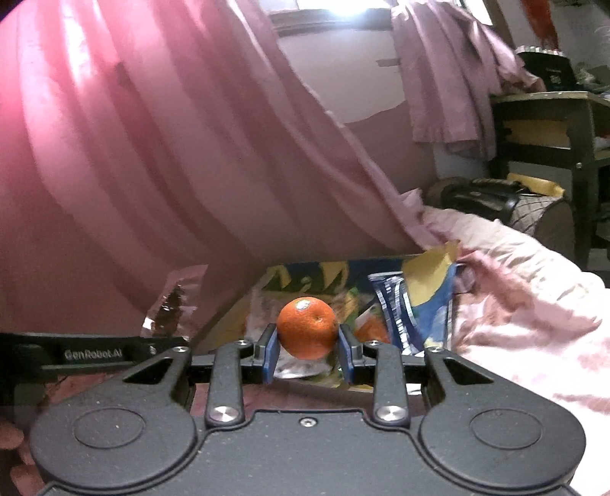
Q: What distance separates the surface at (179, 219) from the camera?
A: 20.9 inches
Q: Looking at this photo, what's the depth of the surface at (317, 281)?
A: 20.0 inches
Q: Does the surface at (484, 103) appear deeper in the image than the surface at (192, 156)? True or false?
A: true
Q: Not the pixel distance, the real one: how far is the surface at (154, 55) from the surface at (455, 218)?
A: 24.5 inches
Q: Which of the surface at (154, 55) and the surface at (166, 216) is at the greater distance from the camera?
A: the surface at (166, 216)
Q: Is the surface at (455, 218) nearer than 40 inches to the camera or not? True or false?
A: true
